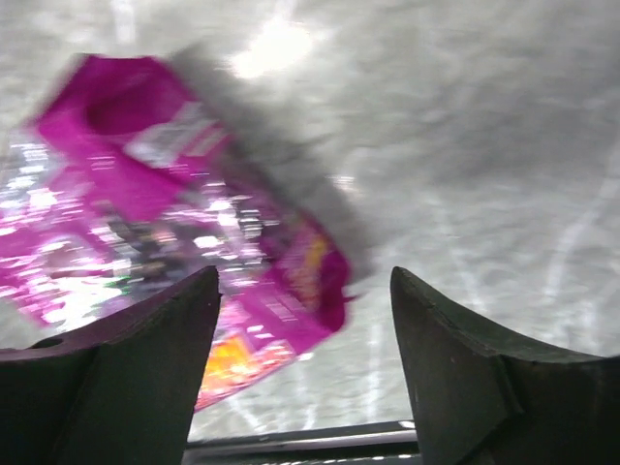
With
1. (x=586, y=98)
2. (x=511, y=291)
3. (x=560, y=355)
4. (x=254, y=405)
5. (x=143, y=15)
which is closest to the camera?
(x=560, y=355)

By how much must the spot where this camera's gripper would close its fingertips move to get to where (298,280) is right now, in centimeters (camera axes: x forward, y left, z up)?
(2.2, 0.3, -0.4)

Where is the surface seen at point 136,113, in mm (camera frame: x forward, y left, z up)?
(161, 77, 50)

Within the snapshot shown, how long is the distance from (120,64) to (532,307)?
0.772 feet

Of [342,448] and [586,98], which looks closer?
[586,98]

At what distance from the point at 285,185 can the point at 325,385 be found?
0.148 m

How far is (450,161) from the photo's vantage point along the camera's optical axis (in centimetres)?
18.0

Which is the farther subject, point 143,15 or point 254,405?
point 254,405

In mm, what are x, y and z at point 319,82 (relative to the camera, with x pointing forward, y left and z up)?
(176, -1, 69)

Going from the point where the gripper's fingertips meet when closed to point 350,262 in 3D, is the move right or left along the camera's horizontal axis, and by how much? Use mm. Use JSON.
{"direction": "right", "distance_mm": 24}

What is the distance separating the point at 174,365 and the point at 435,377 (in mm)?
70

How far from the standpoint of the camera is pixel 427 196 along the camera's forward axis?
190mm

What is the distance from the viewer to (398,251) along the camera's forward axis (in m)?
0.207

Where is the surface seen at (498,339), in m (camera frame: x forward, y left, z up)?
(0.079, -0.038, -0.023)

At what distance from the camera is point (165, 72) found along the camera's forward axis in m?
0.173

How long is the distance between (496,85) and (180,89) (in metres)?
0.140

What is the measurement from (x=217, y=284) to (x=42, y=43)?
16.5 centimetres

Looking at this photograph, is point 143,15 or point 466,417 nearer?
point 466,417

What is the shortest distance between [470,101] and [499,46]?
0.077 feet

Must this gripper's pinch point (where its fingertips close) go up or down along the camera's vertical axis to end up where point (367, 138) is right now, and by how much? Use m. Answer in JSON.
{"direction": "up", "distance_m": 0.063}

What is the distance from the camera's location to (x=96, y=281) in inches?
6.98

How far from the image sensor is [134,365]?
0.083 meters

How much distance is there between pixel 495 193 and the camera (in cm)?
18.2

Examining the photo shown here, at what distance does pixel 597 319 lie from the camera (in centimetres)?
20.0

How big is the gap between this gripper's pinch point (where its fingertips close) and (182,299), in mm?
51

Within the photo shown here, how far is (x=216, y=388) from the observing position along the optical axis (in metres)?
0.188

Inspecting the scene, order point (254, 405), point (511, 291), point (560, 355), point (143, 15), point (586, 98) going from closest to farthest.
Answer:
1. point (560, 355)
2. point (586, 98)
3. point (143, 15)
4. point (511, 291)
5. point (254, 405)
